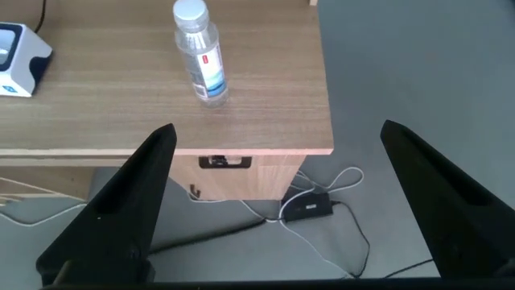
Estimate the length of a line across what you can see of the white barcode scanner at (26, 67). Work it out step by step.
Physical size ≈ 12.8 cm
Edge pixels: (26, 26), (26, 97)
Size in pixels = 97 - 26 = 71 px
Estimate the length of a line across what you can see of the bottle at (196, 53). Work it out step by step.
Physical size ≈ 5.0 cm
Edge pixels: (183, 56), (219, 50)
Size in pixels = √((219 - 183)² + (56 - 50)²) = 36 px
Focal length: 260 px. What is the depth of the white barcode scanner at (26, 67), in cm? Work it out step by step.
Distance from the camera = focal length · physical size / size in pixels = 260 · 12.8 / 71 = 46.9 cm
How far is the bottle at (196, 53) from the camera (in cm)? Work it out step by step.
Distance from the camera = focal length · physical size / size in pixels = 260 · 5.0 / 36 = 36.1 cm
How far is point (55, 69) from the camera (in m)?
0.48
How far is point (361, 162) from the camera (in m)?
1.26
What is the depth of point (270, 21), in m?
0.56
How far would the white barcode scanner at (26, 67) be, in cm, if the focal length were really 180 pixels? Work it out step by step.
Distance from the camera = focal length · physical size / size in pixels = 180 · 12.8 / 71 = 32.5 cm
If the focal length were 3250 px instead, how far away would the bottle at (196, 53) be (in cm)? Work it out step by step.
Distance from the camera = focal length · physical size / size in pixels = 3250 · 5.0 / 36 = 451.4 cm
